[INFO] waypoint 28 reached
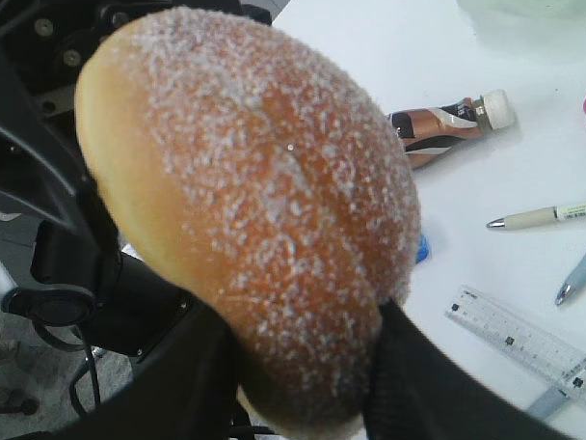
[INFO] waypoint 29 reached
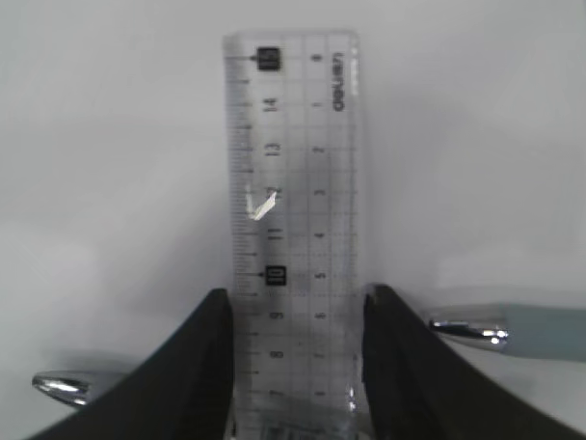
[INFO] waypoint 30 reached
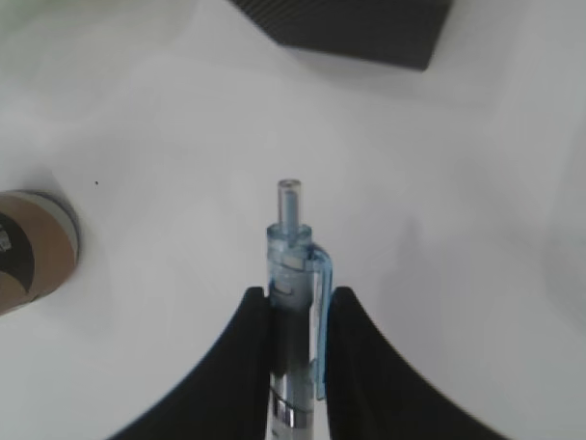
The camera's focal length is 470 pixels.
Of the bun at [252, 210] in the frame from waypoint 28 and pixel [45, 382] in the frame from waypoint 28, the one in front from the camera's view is the bun at [252, 210] in the frame from waypoint 28.
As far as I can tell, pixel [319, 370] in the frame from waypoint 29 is 12.1 centimeters from the camera.
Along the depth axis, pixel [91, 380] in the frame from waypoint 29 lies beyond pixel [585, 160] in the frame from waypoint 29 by 2.1 centimeters.
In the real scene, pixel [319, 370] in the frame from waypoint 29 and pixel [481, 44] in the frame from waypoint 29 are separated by 8.5 centimeters, point to point.
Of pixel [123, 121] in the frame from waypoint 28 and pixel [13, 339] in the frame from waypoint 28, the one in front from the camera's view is pixel [123, 121] in the frame from waypoint 28.
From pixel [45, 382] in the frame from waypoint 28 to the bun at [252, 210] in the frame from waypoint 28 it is 237.0 centimeters.
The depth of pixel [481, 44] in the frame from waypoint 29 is 10.2 centimeters.
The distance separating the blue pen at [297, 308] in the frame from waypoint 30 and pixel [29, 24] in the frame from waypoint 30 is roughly 23.5 centimeters.
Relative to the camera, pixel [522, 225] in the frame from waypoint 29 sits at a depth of 11.2 centimeters.
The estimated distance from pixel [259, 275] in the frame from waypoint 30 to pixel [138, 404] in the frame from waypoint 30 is 10.5 centimeters.
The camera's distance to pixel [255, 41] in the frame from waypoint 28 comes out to 9.5 centimeters.
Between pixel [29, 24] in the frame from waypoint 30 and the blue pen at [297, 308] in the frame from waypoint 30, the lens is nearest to the blue pen at [297, 308] in the frame from waypoint 30.
